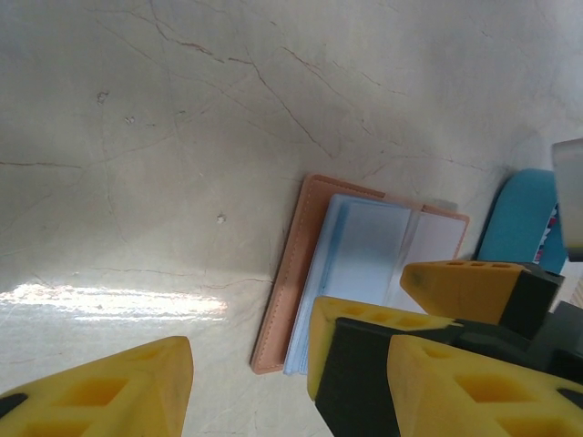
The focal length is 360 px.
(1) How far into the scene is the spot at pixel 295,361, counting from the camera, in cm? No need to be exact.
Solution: 18
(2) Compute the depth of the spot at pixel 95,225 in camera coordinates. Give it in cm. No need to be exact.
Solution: 12
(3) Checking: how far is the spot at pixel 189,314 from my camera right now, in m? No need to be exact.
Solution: 0.15
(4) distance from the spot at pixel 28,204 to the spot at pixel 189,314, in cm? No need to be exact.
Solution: 7
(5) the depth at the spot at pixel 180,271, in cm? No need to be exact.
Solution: 14
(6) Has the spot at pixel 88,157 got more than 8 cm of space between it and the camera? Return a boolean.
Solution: True
